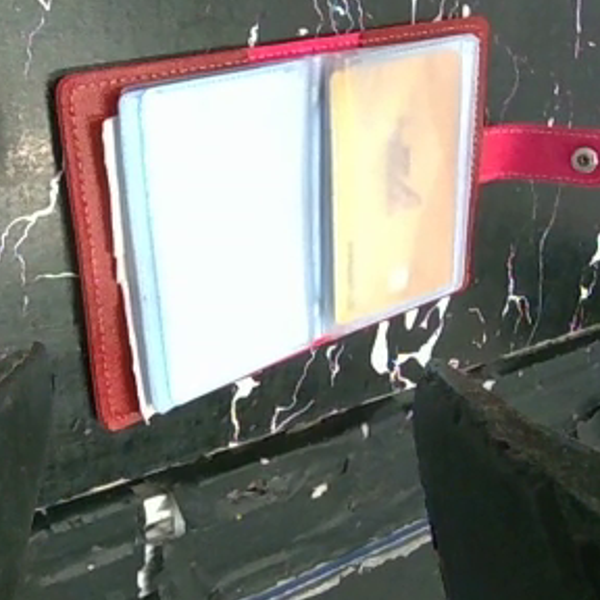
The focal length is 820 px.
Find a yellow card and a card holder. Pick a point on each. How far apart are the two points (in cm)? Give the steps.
Yellow card: at (394, 105), depth ≈ 26.0 cm
Card holder: at (251, 205), depth ≈ 23.9 cm
Offset in the image plane ≈ 5.7 cm
Depth offset = 26.0 - 23.9 = 2.1 cm
Straight-line distance = sqrt(offset in the image plane^2 + depth offset^2) = sqrt(5.7^2 + 2.1^2) = 6.1 cm
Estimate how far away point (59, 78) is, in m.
0.205
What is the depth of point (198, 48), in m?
0.225
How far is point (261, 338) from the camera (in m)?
0.257
